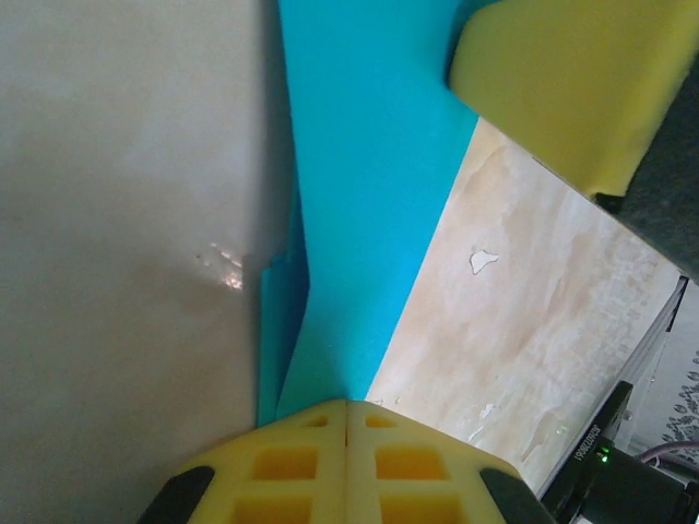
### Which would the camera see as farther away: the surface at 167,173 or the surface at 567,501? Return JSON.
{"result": "surface at 567,501"}

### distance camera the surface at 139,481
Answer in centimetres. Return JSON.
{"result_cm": 6.4}

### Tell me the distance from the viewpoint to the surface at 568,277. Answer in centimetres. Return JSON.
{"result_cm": 18.1}

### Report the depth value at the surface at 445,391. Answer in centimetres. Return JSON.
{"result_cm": 13.0}

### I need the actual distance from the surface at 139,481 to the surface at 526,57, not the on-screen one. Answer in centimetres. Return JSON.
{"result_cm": 9.0}

